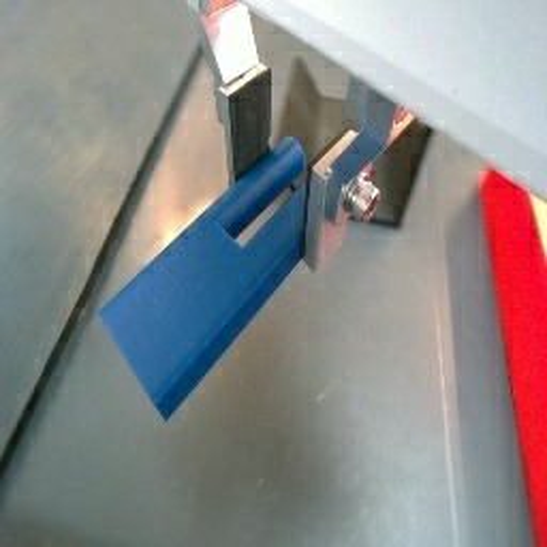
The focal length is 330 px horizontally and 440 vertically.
- How far away does the spot at pixel 236,417 sit from the point where this was shot?
[A] 28.6 cm [B] 20.4 cm
- B
- How much more depth does the spot at pixel 73,191 have than the spot at pixel 368,394?
[A] 5.4 cm [B] 2.4 cm [C] 3.6 cm
- C
- So which is further, the spot at pixel 387,471 or the spot at pixel 112,161?
[A] the spot at pixel 387,471 [B] the spot at pixel 112,161
- B
- what is distance of the spot at pixel 477,120 to the camera
[A] 3.2 cm [B] 9.0 cm [C] 5.4 cm [D] 15.2 cm
- C
- Is the camera more than 12 cm away from the spot at pixel 430,488?
[A] No [B] Yes
- B
